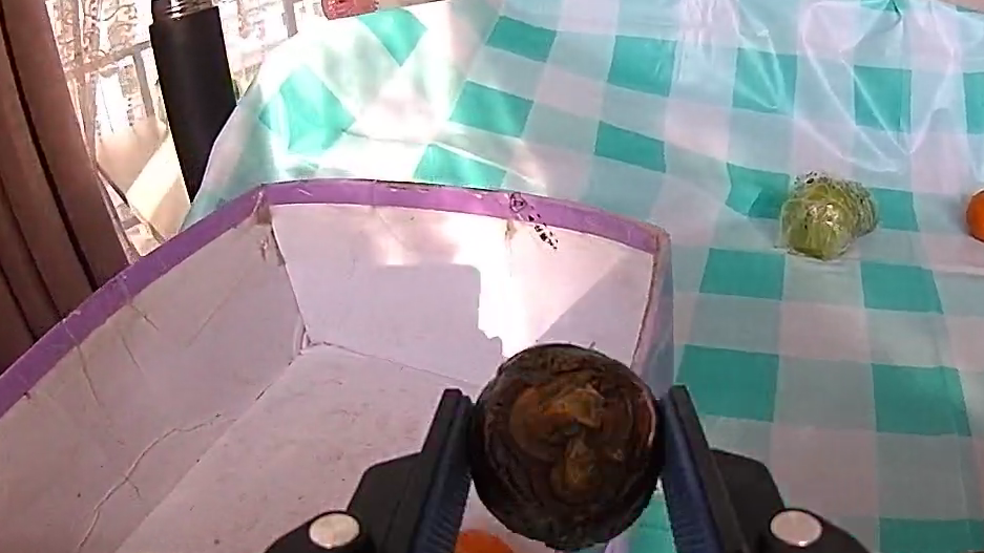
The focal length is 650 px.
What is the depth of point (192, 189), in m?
0.499
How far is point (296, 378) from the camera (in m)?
0.373
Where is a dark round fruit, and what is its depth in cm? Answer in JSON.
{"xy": [565, 461], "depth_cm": 10.5}
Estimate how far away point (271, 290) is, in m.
0.364
